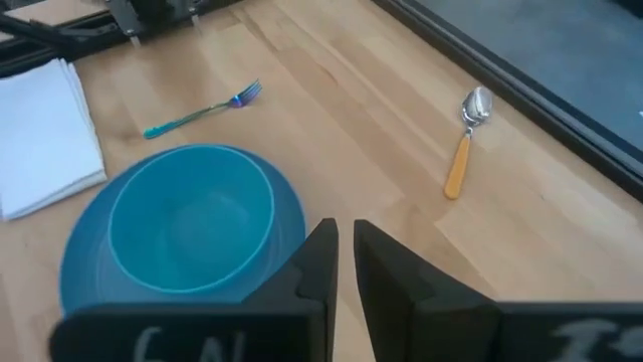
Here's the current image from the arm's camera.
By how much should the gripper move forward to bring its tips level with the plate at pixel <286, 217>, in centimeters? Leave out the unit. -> 24.0
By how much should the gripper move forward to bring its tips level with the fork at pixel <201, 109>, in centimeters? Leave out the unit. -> 38.8
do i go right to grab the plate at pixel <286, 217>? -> No
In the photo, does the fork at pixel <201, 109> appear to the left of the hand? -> Yes
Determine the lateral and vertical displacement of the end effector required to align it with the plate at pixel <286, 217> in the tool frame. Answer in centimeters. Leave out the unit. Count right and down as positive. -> [-5.3, 11.4]
